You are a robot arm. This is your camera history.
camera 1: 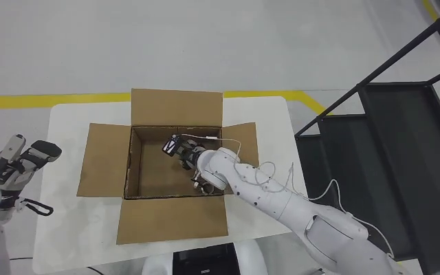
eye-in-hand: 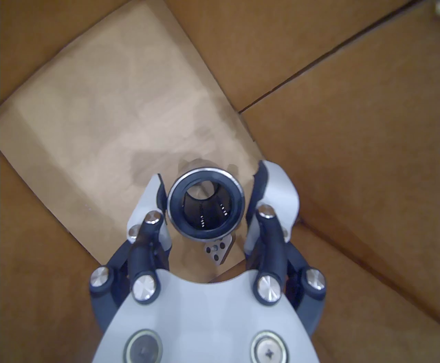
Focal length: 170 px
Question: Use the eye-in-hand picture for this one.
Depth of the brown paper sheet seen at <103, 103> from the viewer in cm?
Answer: ~14.6 cm

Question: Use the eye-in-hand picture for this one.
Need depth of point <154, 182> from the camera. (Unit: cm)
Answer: ~10.5 cm

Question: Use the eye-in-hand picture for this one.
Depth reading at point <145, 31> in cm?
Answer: ~13.8 cm

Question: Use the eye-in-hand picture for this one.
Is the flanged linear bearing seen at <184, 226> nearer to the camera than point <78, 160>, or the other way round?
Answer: The flanged linear bearing seen at <184, 226>

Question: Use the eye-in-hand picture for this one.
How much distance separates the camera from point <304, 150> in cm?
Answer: ~10.4 cm

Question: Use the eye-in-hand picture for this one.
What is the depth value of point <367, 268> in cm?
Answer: ~10.9 cm

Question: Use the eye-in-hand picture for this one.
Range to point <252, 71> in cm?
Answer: ~9.8 cm

